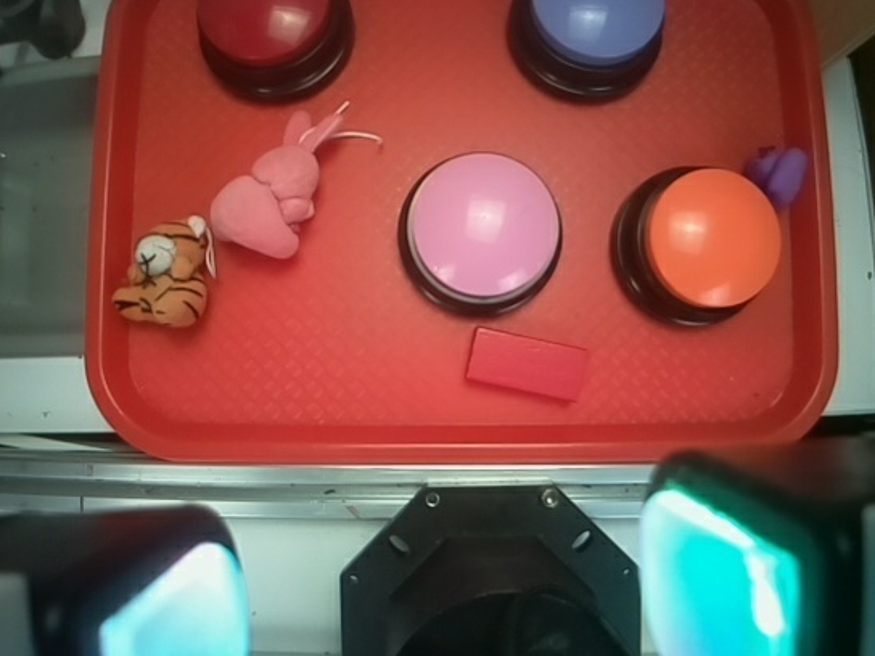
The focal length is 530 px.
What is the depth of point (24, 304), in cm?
28.6
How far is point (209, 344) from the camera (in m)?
0.286
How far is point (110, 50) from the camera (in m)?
0.279
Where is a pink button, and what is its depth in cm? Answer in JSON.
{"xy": [481, 227], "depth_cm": 26.2}
